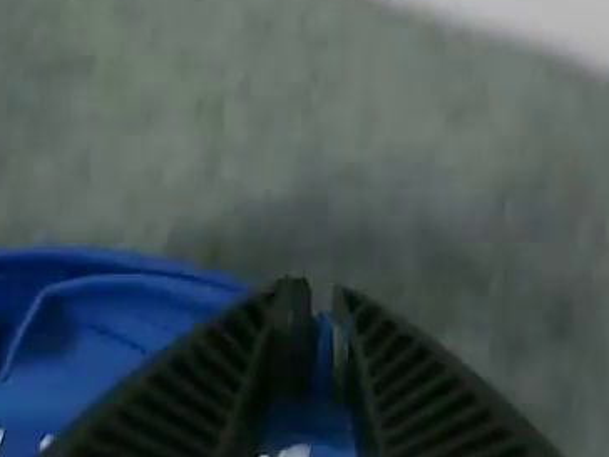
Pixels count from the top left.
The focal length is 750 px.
Estimate the camera's range to the surface at (67, 0).
A: 45.0cm
B: 30.6cm
B: 30.6cm
How much farther from the camera is the surface at (209, 153) than the surface at (439, 424)?
A: 36.5cm
B: 117.4cm
C: 20.4cm
D: 65.5cm
C: 20.4cm
Range to the surface at (342, 156)?
A: 66.5cm
B: 30.7cm
B: 30.7cm
quick q: the surface at (42, 196) under 10cm from the cam?
A: No
B: Yes
A: No
Determine whether the surface at (475, 256) is positioned at a distance of less than 40cm from the camera.
A: No
B: Yes
B: Yes
What's the spatial distance between the surface at (342, 156) and the surface at (209, 153)?
A: 2.8cm
B: 5.3cm
B: 5.3cm
In this picture, how far from the camera is the surface at (102, 166)?
A: 11.4cm
B: 18.3cm
C: 29.2cm
C: 29.2cm
